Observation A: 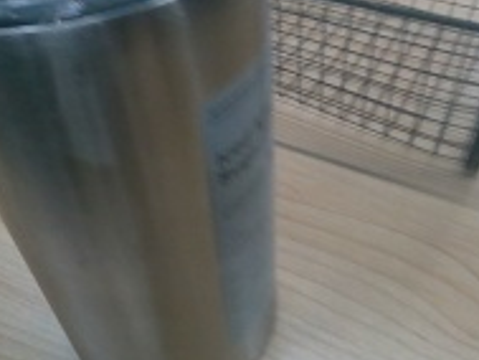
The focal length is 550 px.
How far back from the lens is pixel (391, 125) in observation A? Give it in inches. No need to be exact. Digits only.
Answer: 12
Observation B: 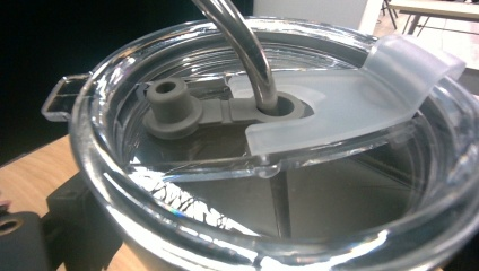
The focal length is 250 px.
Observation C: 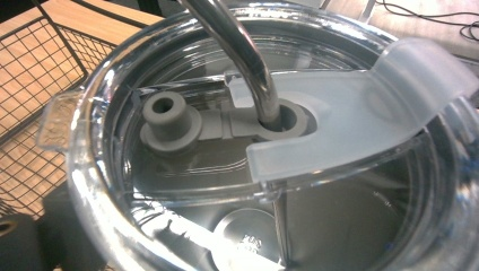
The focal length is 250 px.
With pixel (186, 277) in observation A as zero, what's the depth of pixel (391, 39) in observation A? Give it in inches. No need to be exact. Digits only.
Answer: 8
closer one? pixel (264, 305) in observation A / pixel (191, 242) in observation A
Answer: pixel (191, 242) in observation A
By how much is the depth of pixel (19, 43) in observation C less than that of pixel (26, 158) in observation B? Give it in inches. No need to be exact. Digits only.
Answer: 4
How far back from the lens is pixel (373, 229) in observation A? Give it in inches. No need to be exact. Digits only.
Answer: 10
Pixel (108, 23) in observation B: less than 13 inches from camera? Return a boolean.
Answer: False
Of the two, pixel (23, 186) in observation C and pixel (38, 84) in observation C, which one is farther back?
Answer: pixel (38, 84) in observation C
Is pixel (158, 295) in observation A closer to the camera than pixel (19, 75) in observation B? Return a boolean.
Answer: True
